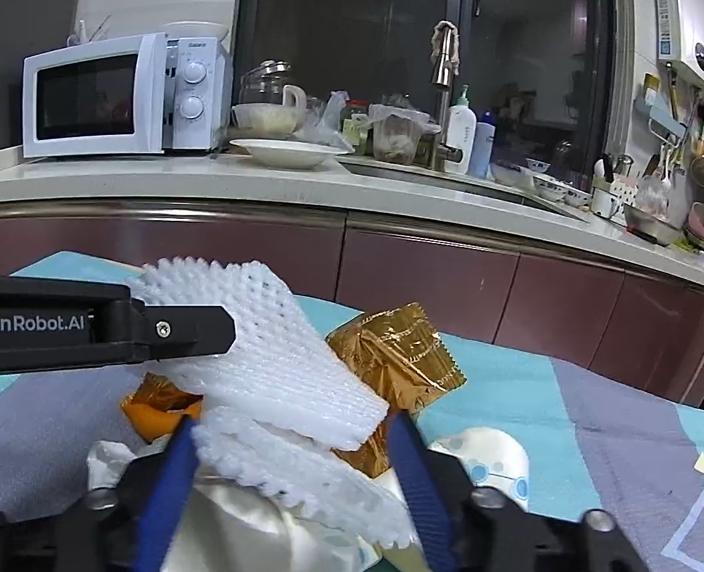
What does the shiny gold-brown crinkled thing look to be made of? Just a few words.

thin plastic or foil

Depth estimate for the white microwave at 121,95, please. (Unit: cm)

61.8 cm

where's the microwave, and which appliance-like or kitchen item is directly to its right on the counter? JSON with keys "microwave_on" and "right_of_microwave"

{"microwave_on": "countertop", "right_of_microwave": "clear pitcher with a pale handle"}

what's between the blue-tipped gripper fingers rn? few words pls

white foam netting

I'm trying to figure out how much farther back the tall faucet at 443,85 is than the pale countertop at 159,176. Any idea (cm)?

29.5 cm

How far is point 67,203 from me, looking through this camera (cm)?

53.2 cm

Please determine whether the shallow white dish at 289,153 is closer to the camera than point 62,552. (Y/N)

N

